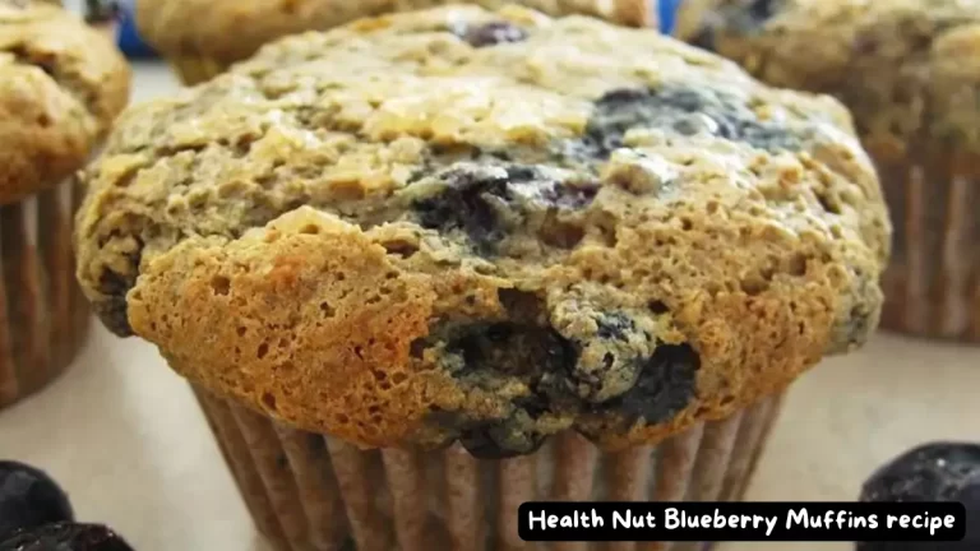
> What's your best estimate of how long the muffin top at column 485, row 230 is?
0.076 m.
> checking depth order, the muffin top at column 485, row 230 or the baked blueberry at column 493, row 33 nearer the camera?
The muffin top.
